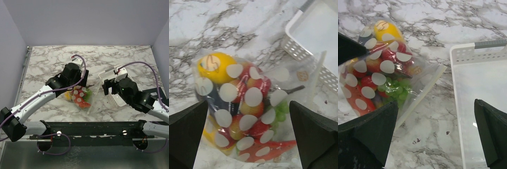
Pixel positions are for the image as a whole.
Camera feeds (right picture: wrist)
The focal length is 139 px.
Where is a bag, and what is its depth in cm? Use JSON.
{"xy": [381, 77], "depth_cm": 28.3}
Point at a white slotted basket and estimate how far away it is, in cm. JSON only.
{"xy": [490, 44], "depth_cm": 33.8}
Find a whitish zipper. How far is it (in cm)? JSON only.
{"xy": [423, 95], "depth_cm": 28.4}
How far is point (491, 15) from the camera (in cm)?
46.8
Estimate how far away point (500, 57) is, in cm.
39.6
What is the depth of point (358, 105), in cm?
31.3
